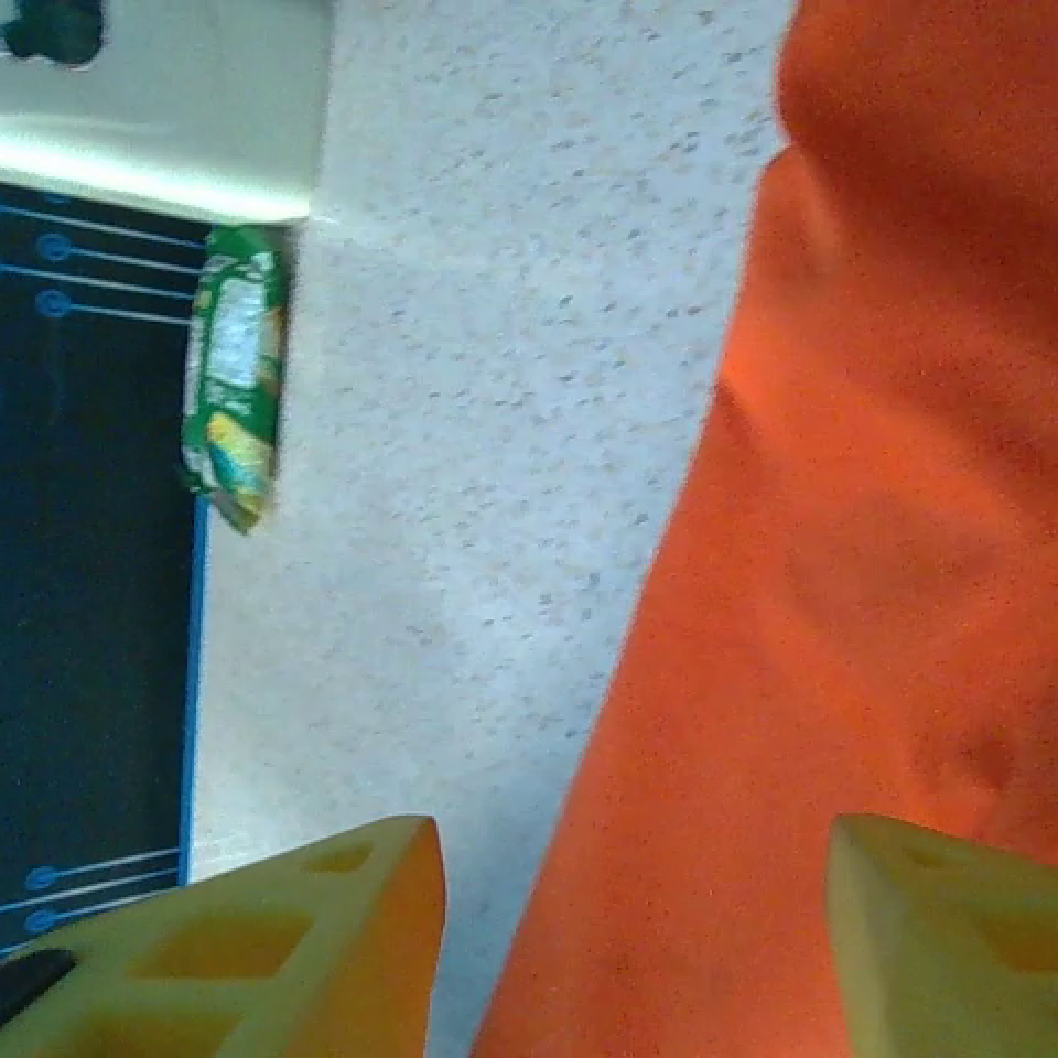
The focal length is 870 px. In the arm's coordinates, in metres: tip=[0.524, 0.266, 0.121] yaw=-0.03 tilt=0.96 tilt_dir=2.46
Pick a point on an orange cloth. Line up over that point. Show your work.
Orange cloth: pixel (986, 585)
Spot straight below the gripper: (1040, 741)
Gap right in the picture ≈ -0.010 m
Gap up in the picture ≈ 0.029 m
Picture right, in the arm's axes = (cos(yaw), sin(yaw)) = (cos(-0.03), sin(-0.03)) = (1.000, -0.030)
Picture up, in the arm's axes = (-sin(yaw), cos(yaw)) = (0.030, 1.000)
Move = gap right * picture right + gap up * picture up = -0.010 * (1.000, -0.030) + 0.029 * (0.030, 1.000) = (-0.009, 0.029) m
Target = tip + move = (0.524, 0.266) + (-0.009, 0.029) = (0.515, 0.295) m
Distance to move = sqrt((-0.009)^2 + 0.029^2) = 0.030 m
Lined up before the move (within 0.02 m)? 0.030 >= 0.02, so no
